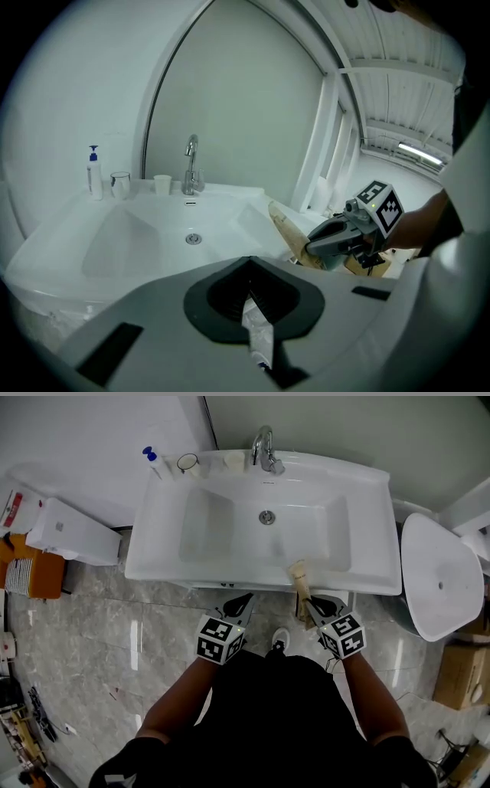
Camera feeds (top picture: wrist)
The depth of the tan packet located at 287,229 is eight inches.
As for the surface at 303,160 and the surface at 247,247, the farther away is the surface at 303,160.
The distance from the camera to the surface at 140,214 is fourteen inches.
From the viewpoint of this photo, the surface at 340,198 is ninety-seven inches away.
